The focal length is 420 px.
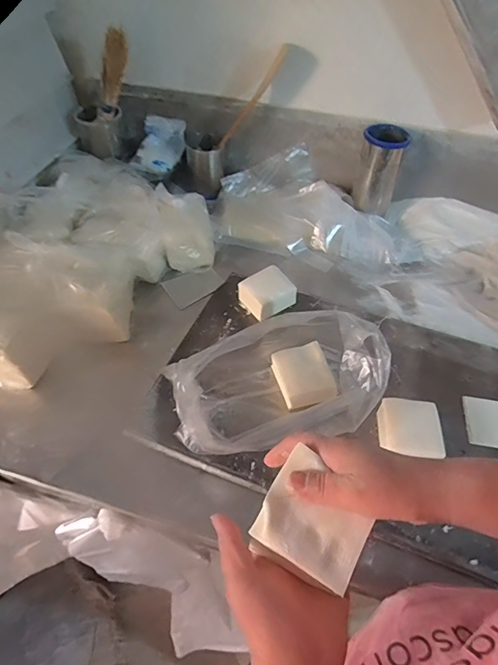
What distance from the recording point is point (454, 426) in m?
0.61

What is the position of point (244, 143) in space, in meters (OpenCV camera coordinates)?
(-0.009, -0.458, 0.998)

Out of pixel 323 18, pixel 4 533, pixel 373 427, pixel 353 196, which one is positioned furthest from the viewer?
pixel 353 196

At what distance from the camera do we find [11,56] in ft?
2.71

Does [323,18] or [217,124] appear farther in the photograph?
[217,124]

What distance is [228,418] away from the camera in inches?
23.65

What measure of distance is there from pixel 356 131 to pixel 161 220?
1.535ft

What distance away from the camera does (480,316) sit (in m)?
0.79

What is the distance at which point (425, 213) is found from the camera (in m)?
0.95

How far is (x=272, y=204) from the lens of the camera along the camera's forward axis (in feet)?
3.03

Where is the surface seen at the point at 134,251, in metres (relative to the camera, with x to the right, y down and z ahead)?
(-0.211, -0.151, 0.773)

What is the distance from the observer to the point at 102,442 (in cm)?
58.9

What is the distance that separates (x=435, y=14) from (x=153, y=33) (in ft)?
1.82

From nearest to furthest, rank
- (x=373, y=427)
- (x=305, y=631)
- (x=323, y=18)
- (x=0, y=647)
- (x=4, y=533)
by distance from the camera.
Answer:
(x=305, y=631) < (x=373, y=427) < (x=4, y=533) < (x=323, y=18) < (x=0, y=647)

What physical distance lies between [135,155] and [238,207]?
29.6 cm

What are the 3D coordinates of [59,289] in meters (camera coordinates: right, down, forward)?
(-0.291, -0.067, 0.648)

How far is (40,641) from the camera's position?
44.42 inches

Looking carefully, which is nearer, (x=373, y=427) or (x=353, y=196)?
(x=373, y=427)

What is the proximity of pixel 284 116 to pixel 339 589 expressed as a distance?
0.90 metres

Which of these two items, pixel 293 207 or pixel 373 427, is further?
pixel 293 207

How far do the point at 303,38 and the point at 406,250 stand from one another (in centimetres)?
47.4

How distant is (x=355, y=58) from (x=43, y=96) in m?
0.67

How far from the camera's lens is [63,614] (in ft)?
3.82
